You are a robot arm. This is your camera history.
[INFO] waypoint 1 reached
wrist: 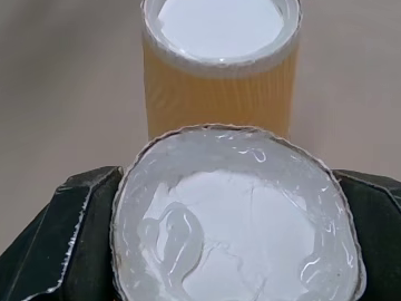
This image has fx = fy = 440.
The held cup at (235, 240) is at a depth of 8.6 centimetres.
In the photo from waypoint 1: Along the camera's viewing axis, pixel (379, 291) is 7.9 centimetres out.
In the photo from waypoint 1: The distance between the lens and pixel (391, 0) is 27.4 centimetres.
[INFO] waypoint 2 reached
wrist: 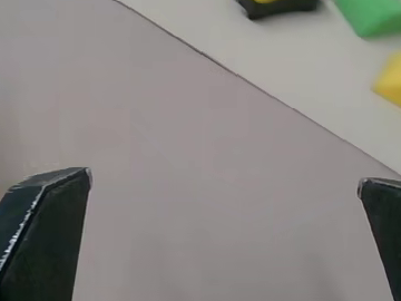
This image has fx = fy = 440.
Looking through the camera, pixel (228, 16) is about 34.1 centimetres away.
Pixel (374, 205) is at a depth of 9.6 centimetres.
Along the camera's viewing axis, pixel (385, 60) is 33.6 centimetres out.
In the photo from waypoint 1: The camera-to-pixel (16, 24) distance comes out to 26.1 centimetres.
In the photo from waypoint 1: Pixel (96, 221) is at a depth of 7.9 centimetres.
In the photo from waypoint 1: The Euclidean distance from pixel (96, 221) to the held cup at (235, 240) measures 2.7 centimetres.
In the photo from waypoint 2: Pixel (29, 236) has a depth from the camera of 6.4 centimetres.
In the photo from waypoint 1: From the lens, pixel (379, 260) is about 7.9 centimetres away.
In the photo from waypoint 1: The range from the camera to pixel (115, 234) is 8.4 centimetres.
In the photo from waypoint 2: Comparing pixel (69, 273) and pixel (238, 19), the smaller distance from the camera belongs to pixel (69, 273).
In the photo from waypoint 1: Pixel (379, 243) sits 8.0 centimetres from the camera.
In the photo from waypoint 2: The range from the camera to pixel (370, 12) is 34.7 centimetres.
